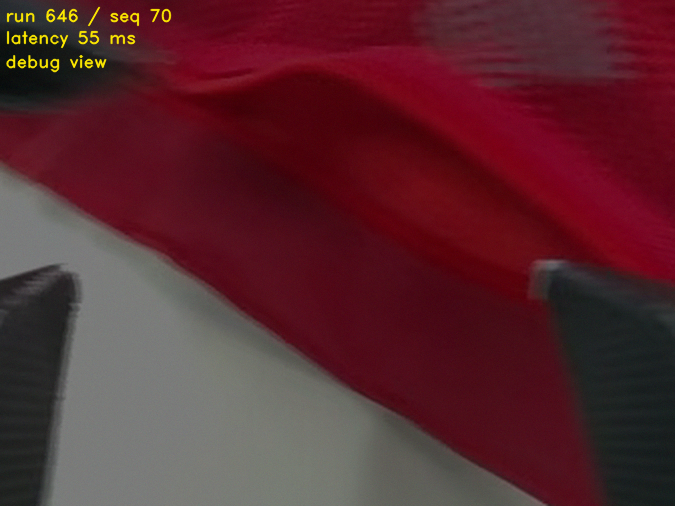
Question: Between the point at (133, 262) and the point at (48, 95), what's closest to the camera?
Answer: The point at (48, 95)

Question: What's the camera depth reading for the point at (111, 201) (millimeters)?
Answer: Around 195 millimeters

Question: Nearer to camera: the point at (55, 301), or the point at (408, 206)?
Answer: The point at (55, 301)

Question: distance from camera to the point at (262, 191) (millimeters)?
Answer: Around 186 millimeters

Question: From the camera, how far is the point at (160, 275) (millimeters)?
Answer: Around 180 millimeters

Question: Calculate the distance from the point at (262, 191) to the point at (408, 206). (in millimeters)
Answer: Around 37 millimeters

